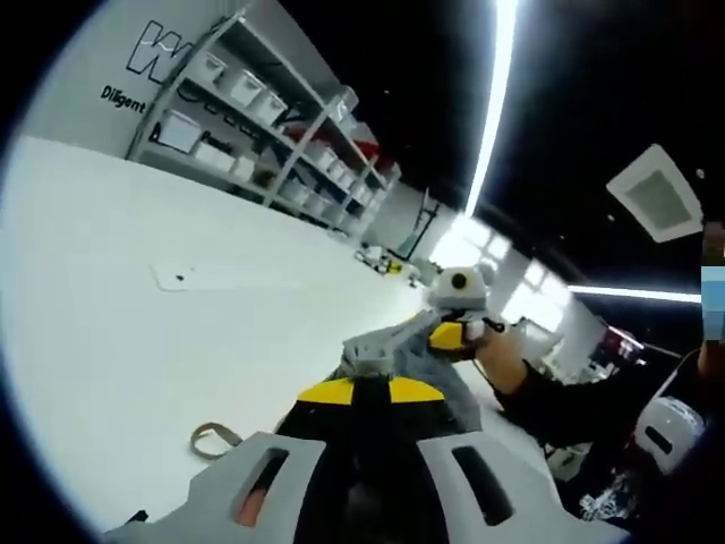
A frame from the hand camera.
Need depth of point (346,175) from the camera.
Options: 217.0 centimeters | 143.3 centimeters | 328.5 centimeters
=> 328.5 centimeters
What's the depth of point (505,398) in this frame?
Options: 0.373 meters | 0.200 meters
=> 0.373 meters
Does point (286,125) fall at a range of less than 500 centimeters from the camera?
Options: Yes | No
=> Yes
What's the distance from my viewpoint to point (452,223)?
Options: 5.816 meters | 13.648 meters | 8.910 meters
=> 5.816 meters
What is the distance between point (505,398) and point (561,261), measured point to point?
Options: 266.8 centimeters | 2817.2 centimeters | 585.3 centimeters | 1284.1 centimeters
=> 585.3 centimeters
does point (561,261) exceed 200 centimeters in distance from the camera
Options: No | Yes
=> Yes
